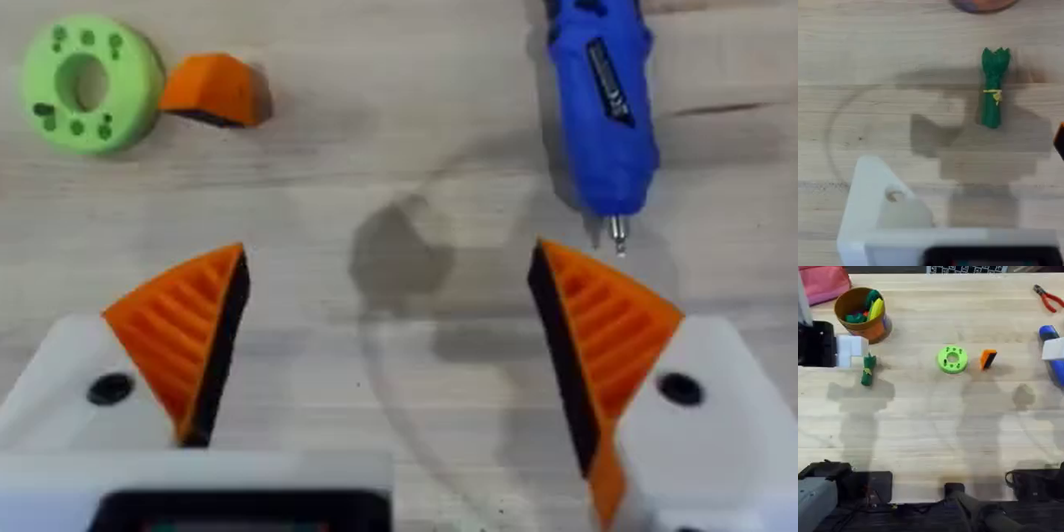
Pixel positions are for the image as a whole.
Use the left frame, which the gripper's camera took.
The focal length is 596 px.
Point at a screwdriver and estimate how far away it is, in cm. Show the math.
Location: (596, 83)
Endpoints: (559, 94), (645, 78)
Apparent size = √((645 - 559)² + (94 - 78)²) = 87 px
True size ≈ 4.5 cm
Depth = focal length · true size / apparent size = 596 · 4.5 / 87 = 30.8 cm
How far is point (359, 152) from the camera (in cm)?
37.6
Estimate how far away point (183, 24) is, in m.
0.388
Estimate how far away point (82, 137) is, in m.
0.380
